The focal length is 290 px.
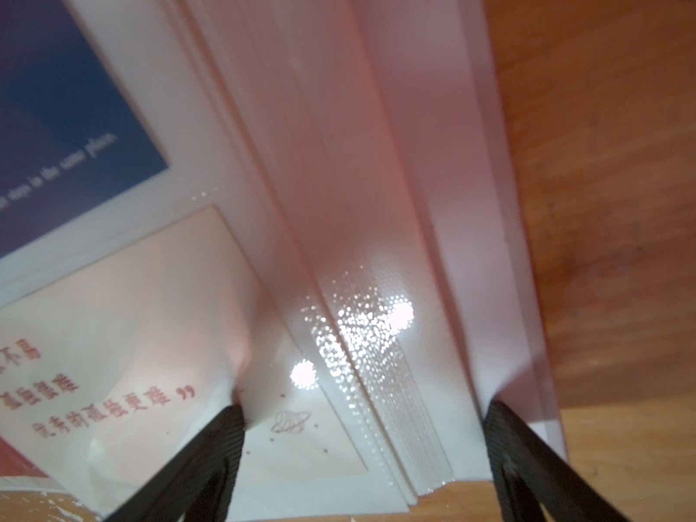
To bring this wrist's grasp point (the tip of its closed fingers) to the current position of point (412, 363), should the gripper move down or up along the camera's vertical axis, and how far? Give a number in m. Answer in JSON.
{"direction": "up", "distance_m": 0.018}

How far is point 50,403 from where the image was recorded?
0.12m

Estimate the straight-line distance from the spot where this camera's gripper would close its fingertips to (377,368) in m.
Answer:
0.02

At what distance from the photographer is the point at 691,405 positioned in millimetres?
77

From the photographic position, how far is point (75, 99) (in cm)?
7.2

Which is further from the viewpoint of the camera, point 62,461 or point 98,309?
point 62,461

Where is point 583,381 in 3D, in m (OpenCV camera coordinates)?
(0.070, 0.033, 0.082)

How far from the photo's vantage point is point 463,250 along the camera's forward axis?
0.245ft

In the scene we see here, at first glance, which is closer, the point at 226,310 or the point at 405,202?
the point at 405,202

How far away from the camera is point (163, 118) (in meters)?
0.07

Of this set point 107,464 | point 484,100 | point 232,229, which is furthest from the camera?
point 107,464

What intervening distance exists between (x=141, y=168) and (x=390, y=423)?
0.11 metres

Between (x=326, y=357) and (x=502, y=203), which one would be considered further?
(x=326, y=357)

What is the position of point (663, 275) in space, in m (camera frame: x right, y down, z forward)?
(0.076, 0.003, 0.065)

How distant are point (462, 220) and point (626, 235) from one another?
37 mm

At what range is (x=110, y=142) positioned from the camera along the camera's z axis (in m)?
0.07

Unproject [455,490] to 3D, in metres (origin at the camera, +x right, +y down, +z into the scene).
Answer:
(0.045, 0.088, 0.119)

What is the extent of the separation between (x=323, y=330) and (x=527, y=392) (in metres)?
0.07

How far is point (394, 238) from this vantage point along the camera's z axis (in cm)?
7.8

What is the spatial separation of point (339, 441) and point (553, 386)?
0.08m

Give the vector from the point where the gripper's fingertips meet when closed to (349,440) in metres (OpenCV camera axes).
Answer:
(-0.006, 0.015, 0.018)

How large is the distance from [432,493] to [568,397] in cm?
7.2

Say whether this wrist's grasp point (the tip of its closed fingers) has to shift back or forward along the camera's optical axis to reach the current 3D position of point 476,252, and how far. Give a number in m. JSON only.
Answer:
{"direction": "back", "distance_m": 0.021}

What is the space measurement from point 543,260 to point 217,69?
89mm

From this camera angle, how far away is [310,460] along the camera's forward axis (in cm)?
12.2

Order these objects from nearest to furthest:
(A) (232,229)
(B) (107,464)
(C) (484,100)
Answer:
1. (C) (484,100)
2. (A) (232,229)
3. (B) (107,464)

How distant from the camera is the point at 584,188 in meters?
0.06
